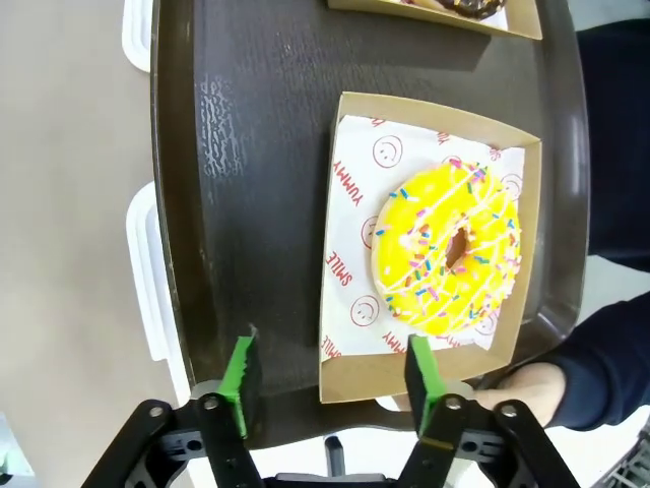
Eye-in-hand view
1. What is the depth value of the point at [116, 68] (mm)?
303 millimeters.
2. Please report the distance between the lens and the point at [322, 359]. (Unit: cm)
21.4 centimeters.
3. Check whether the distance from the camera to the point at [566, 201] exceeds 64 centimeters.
No.
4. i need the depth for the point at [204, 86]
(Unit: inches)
6.5 inches.
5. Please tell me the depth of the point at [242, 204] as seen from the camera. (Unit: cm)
18.5 centimeters.
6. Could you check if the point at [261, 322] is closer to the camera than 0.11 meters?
No.
